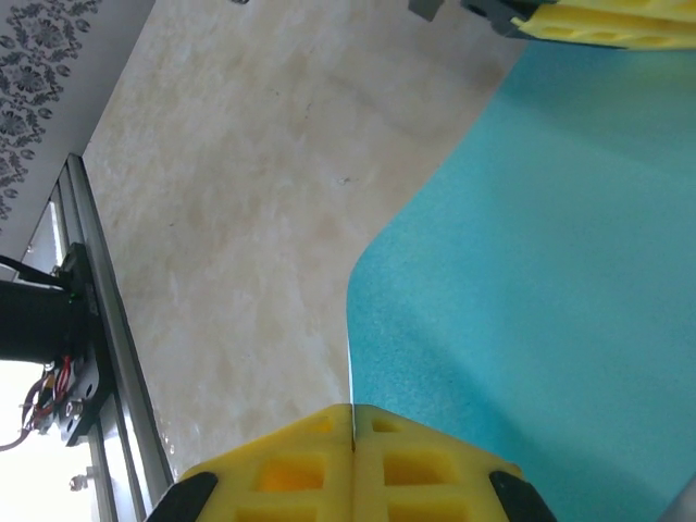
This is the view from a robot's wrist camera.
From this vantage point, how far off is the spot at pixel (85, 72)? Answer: 0.521 m
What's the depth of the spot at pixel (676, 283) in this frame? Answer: 0.102 m
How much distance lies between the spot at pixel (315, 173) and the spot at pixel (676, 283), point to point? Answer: 0.148 m
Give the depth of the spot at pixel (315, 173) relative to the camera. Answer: 0.205 m
